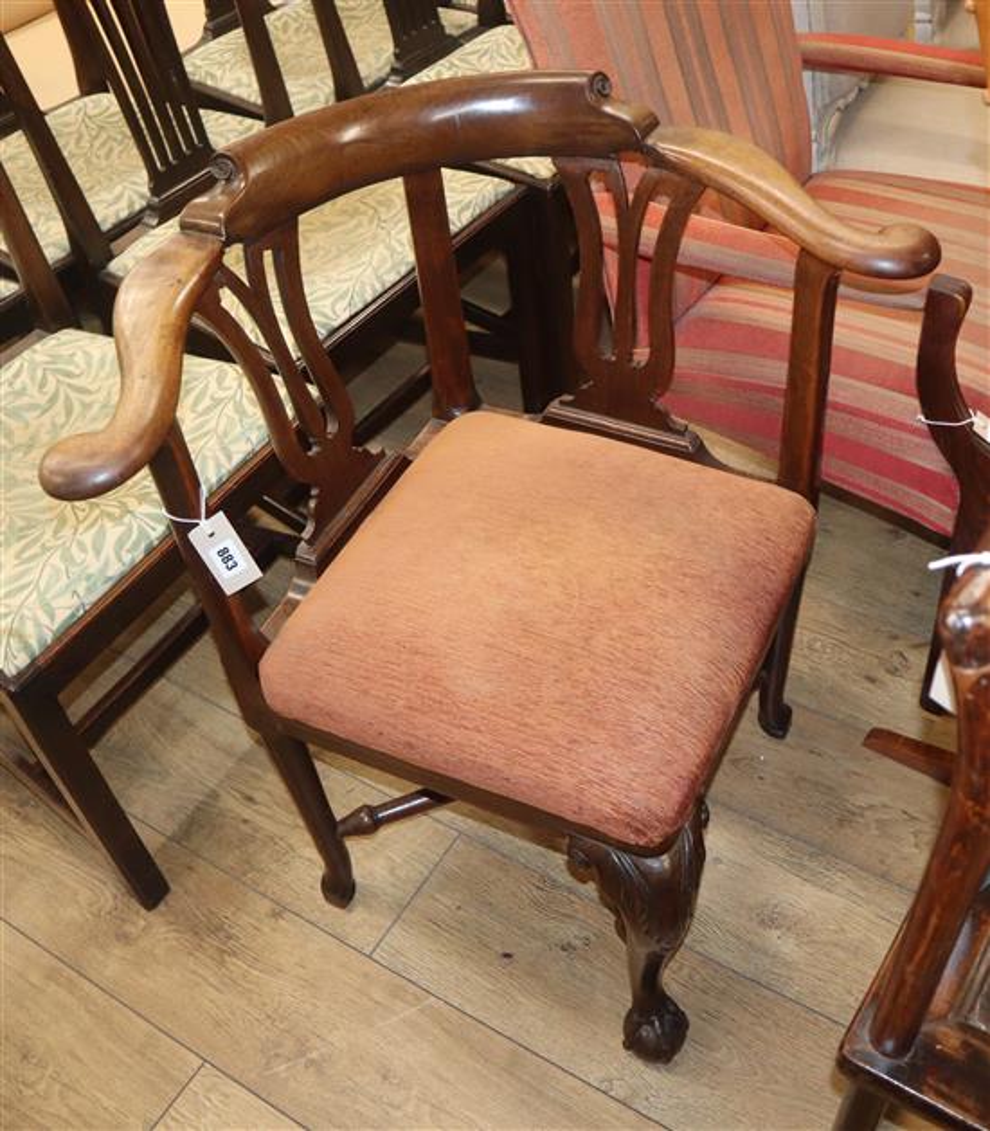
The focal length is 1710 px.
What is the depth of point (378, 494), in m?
1.679
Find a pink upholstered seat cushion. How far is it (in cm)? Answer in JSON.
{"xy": [548, 624], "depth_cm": 147.4}
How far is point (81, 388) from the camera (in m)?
1.844
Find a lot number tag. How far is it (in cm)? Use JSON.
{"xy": [224, 553], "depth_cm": 145.6}
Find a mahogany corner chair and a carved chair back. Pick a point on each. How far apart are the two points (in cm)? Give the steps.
Mahogany corner chair: at (495, 519), depth ≈ 156.6 cm
Carved chair back: at (368, 159), depth ≈ 154.5 cm
Gap in the image plane ≈ 34.6 cm
Depth gap = 156.6 − 154.5 = 2.1 cm
Straight-line distance = √(gap in the image plane² + depth gap²) = √(34.6² + 2.1²) = 34.7 cm
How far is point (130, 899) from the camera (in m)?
1.910
